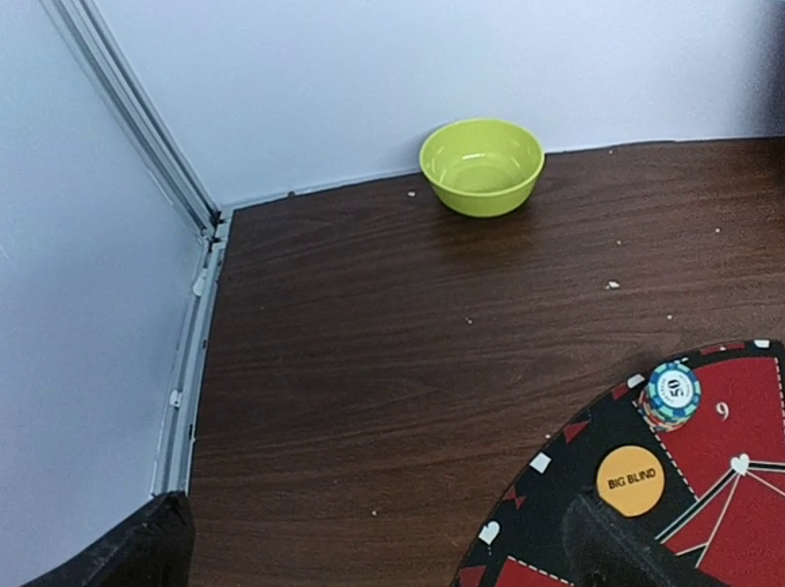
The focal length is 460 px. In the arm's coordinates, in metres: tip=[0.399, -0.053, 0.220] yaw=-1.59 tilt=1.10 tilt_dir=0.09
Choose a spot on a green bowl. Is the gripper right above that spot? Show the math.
Green bowl: at (483, 165)
Going straight down, the gripper lands at: (443, 565)
Offset right in the image ≈ 0.065 m
Offset up in the image ≈ 0.344 m
Image right, in the arm's axes = (cos(yaw), sin(yaw)) = (cos(-1.59), sin(-1.59)) = (-0.019, -1.000)
Image up, in the arm's axes = (-sin(yaw), cos(yaw)) = (1.000, -0.019)
Move = offset right × image right + offset up × image up = 0.065 × (-0.019, -1.000) + 0.344 × (1.000, -0.019) = (0.343, -0.072) m
Target = tip + move = (0.399, -0.053) + (0.343, -0.072) = (0.742, -0.125) m
Distance to move = √(0.343² + (-0.072)²) = 0.350 m
Lined up (within 0.02 m)? 0.350 ≥ 0.02, so no
